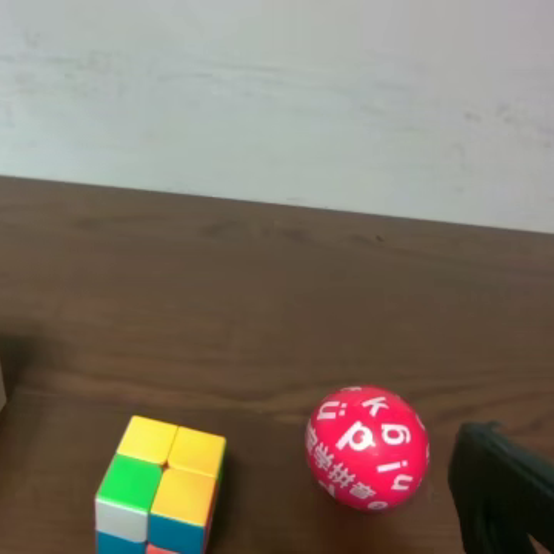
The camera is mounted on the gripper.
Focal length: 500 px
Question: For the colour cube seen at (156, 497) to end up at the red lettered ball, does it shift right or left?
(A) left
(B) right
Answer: (B)

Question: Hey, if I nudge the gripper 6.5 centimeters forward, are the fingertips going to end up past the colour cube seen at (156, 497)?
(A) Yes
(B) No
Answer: (B)

